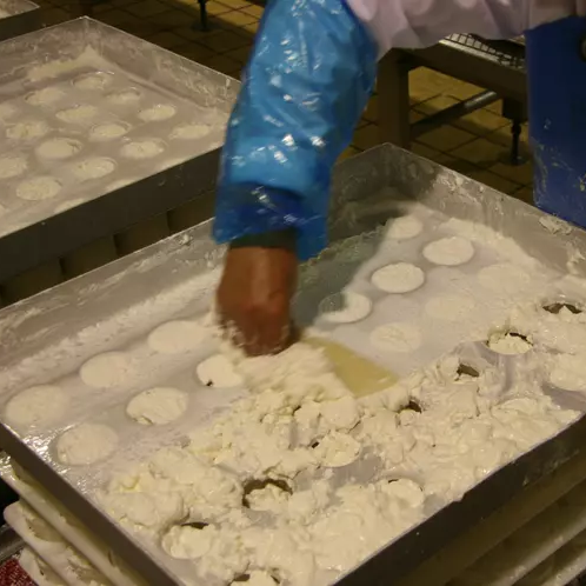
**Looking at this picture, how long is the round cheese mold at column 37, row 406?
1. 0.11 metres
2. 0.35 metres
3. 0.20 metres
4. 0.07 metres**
4

